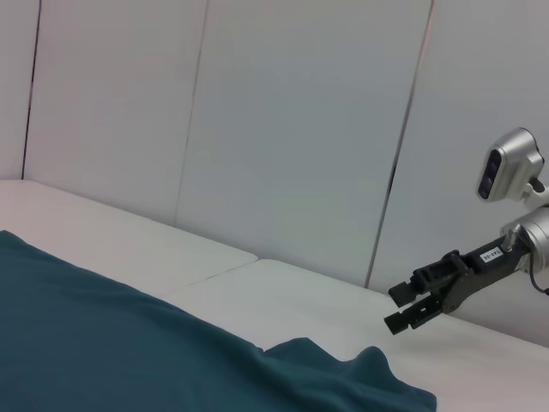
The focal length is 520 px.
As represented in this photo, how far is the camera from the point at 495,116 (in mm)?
751

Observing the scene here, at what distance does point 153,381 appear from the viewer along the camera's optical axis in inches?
17.64

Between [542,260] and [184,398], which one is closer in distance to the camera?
[184,398]

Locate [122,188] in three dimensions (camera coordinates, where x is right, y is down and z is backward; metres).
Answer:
(-0.292, -0.043, -1.046)

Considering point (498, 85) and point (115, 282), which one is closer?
point (115, 282)

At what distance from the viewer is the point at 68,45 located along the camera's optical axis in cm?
106.1

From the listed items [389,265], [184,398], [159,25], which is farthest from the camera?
[159,25]

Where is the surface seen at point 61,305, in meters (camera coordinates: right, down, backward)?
(-0.221, 0.102, -0.563)

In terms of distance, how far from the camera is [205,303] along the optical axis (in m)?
0.655

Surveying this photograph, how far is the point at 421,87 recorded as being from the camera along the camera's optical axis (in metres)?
0.788

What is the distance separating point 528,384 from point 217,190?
1.891 ft

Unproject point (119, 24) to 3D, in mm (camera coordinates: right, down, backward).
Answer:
(-284, -354, -1006)

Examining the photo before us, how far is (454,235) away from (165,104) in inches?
22.16

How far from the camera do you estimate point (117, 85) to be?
1023mm

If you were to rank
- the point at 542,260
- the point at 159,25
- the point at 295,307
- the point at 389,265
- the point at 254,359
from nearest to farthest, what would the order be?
the point at 254,359 → the point at 542,260 → the point at 295,307 → the point at 389,265 → the point at 159,25

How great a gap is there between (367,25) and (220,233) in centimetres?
43.4

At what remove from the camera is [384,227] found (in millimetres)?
835

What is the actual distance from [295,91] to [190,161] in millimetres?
242

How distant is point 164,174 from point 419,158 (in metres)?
0.475

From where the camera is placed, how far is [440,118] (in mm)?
782

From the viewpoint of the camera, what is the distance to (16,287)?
581mm

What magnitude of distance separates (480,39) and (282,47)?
30.6 cm

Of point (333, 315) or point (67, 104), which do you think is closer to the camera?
point (333, 315)
